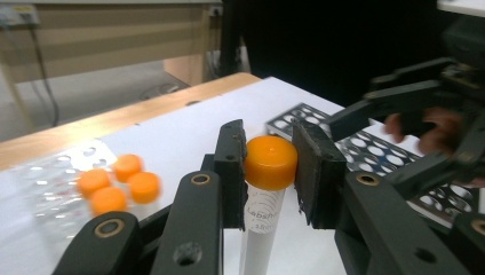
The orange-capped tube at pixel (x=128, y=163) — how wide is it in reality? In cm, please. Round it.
2 centimeters
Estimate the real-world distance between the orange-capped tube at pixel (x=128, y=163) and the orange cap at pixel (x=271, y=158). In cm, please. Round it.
13 centimeters
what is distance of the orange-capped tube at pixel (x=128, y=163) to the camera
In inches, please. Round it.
7 inches
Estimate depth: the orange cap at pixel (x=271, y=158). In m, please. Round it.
0.10 meters
